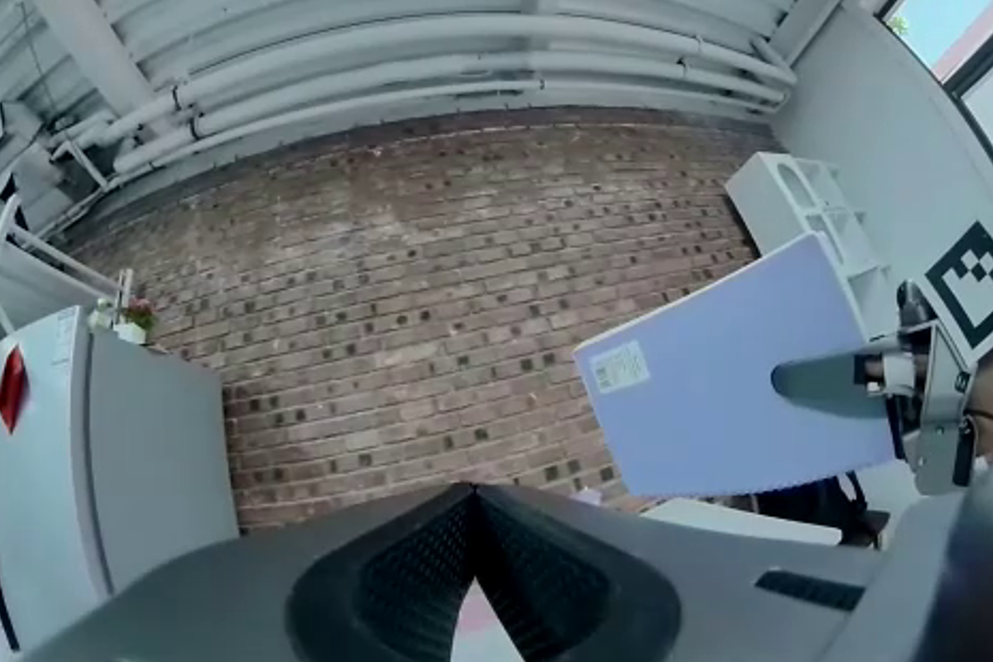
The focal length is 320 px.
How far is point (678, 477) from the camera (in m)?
0.27
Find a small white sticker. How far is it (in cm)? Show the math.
Pixel: (620, 368)
Opposite edges: (593, 376), (644, 359)
Size in the image = sqrt((644 - 593)^2 + (376 - 359)^2) = 54 px
Real size: about 5.4 cm
Depth = focal length * real size / size in the image = 320 * 5.4 / 54 = 32.0 cm
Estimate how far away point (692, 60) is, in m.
1.27
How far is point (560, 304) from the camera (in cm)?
111.6
